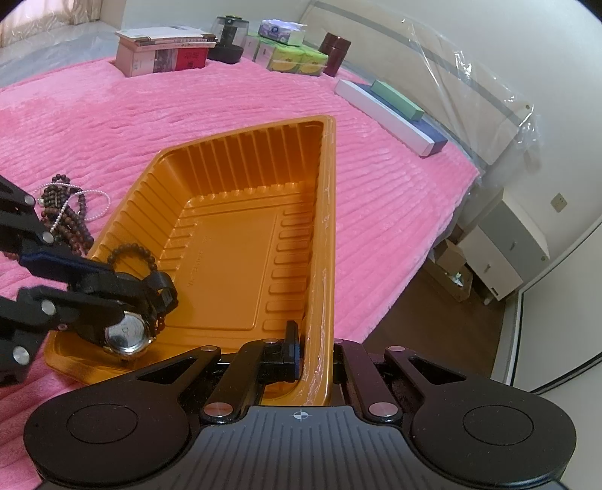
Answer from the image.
Estimate depth: the orange plastic tray at pixel [241, 241]. 9.7 inches
which of the spot at [481, 166] and the spot at [240, 235] does the camera see from farther away the spot at [481, 166]
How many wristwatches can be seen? There is one wristwatch.
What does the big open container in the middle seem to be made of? Orange plastic
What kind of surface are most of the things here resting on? They are resting on a bed with a fluffy pink cover.
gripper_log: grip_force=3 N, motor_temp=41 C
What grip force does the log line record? 3 N
Depth reading at the spot at [247, 393]? 2.5 inches
How do the spot at [297, 397] and the spot at [90, 178] compare, which is closer to the camera? the spot at [297, 397]
